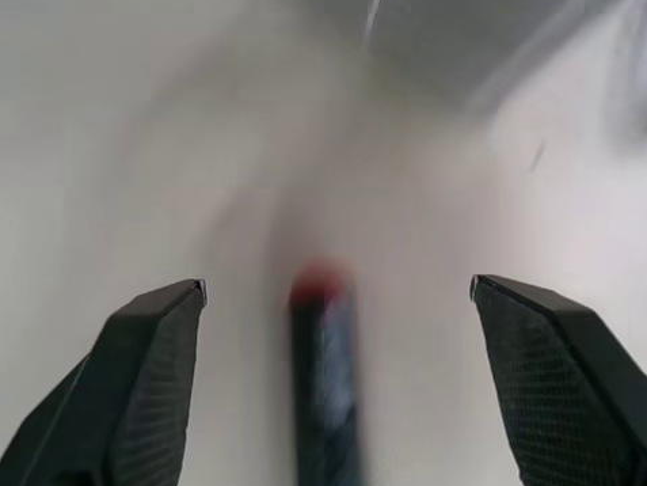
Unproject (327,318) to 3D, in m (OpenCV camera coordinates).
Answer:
(0.001, 0.021, 0.150)

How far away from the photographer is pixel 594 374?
0.064 m

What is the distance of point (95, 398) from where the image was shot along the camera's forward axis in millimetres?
62

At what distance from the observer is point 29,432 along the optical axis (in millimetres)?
61

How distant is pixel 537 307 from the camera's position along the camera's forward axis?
7.8 cm

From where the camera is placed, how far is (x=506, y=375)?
0.288 ft

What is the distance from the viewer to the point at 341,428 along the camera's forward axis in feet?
0.457

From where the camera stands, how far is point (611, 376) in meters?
0.064

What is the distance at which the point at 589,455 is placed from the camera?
0.208 feet

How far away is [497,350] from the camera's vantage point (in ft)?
0.303

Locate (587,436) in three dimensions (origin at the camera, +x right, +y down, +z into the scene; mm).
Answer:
(32, 23, 64)

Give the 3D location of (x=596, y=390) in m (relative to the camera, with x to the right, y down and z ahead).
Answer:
(0.032, 0.017, 0.063)

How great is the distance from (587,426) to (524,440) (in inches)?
0.71
